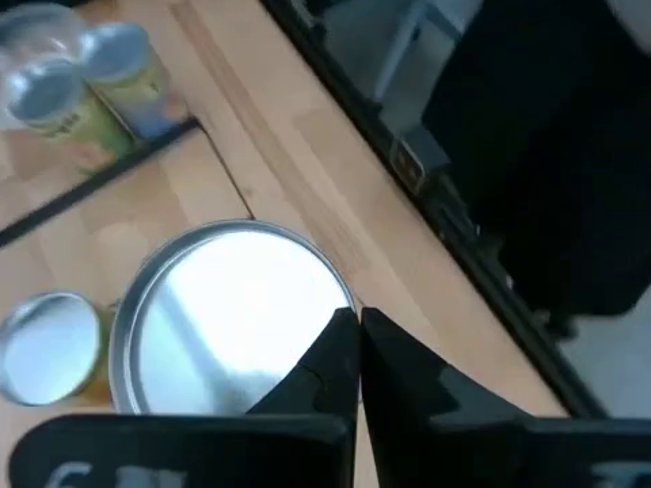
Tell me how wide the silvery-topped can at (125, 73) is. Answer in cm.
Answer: 6.1cm
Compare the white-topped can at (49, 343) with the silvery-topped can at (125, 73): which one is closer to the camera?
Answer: the white-topped can
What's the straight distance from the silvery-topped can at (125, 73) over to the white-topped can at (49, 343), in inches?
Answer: 9.5in
